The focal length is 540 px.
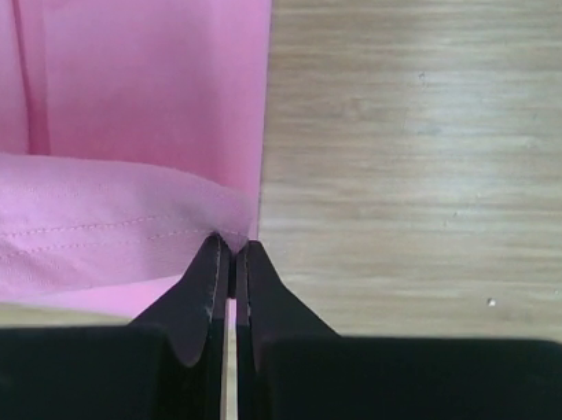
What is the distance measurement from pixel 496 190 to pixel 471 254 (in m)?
0.033

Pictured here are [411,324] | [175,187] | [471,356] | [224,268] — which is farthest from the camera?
[411,324]

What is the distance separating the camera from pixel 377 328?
27.3 centimetres

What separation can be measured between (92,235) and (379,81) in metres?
0.140

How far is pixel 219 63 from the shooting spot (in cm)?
23.0

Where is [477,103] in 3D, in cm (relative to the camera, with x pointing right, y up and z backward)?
(8.4, 4.6, -23.5)

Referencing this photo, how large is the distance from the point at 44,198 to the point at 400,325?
185 mm

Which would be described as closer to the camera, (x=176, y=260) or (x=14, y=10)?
(x=176, y=260)

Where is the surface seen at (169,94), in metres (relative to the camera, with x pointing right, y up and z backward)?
(-0.050, 0.052, -0.235)

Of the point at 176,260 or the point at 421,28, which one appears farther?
the point at 421,28

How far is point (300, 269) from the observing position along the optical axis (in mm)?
264

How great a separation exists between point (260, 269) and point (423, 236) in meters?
0.157

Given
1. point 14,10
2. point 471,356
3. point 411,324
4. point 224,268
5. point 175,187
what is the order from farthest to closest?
point 411,324
point 14,10
point 175,187
point 224,268
point 471,356

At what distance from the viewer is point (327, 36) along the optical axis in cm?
22.7

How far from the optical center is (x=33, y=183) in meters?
0.152

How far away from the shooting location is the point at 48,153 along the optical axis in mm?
242

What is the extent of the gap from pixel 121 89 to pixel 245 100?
0.056 meters

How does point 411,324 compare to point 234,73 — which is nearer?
point 234,73

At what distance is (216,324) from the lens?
86 millimetres

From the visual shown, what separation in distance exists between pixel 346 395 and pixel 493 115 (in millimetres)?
227

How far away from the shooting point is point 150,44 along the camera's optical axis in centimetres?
22.7

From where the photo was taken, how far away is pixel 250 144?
24.2 cm

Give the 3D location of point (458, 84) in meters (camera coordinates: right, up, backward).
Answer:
(0.075, 0.054, -0.232)
